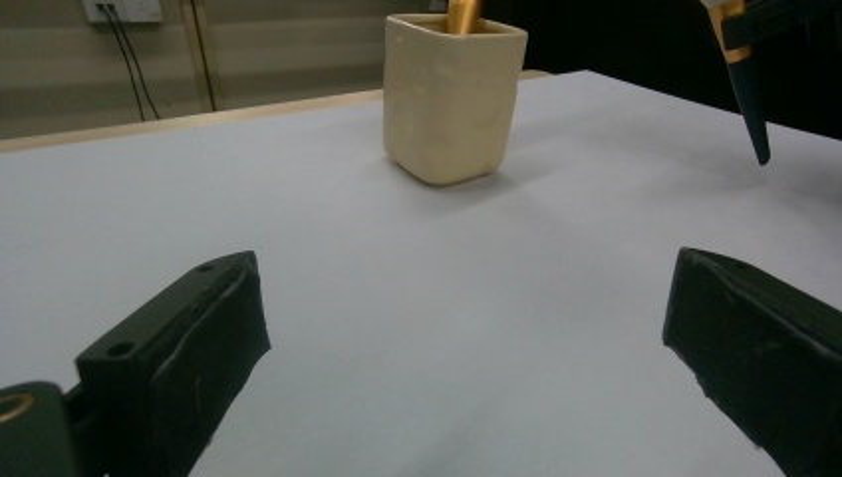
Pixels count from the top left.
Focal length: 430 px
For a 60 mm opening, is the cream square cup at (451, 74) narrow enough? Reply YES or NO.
NO
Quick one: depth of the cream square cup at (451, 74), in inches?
10.9 in
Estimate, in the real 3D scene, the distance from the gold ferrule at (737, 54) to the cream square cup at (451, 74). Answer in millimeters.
231 mm
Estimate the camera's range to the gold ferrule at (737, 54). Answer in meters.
0.327 m
